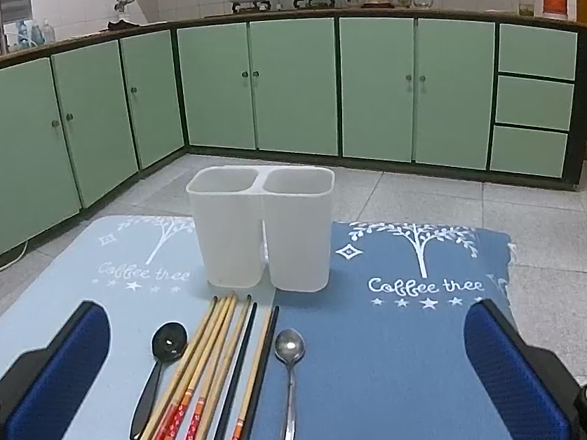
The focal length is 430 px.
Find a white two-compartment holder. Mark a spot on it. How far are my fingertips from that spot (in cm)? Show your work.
Where the fingertips would meet: pixel (291, 304), depth ≈ 12.9 cm
White two-compartment holder: pixel (237, 200), depth ≈ 42.7 cm
Ahead = object depth − fingertip depth = 42.7 − 12.9 = 29.8 cm
Right of the fingertips ≈ -5.2 cm
Down from the fingertips ≈ -2.2 cm
Total distance = √(ahead² + right² + down²) = √(29.8² + (-5.2)² + (-2.2)²) = 30.3 cm
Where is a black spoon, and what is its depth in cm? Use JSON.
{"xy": [171, 340], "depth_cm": 38.6}
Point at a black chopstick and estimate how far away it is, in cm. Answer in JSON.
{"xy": [249, 422], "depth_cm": 30.8}
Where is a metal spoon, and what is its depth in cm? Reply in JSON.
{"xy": [287, 342], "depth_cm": 38.6}
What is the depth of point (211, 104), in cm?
233.1
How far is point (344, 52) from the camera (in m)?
1.921
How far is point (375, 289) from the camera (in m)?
0.465
